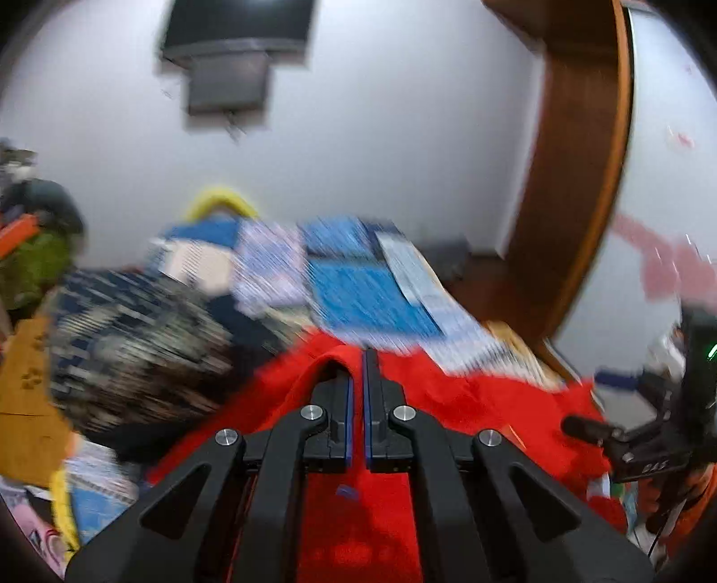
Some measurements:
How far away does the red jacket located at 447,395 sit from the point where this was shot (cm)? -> Approx. 33.7 cm
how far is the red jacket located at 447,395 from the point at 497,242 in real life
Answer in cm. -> Approx. 213.1 cm
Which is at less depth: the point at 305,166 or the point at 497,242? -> The point at 305,166
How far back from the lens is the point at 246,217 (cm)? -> Approx. 125.8 cm
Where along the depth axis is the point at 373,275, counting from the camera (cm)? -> Approx. 66.6 cm
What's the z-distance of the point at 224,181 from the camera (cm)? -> Approx. 111.9 cm
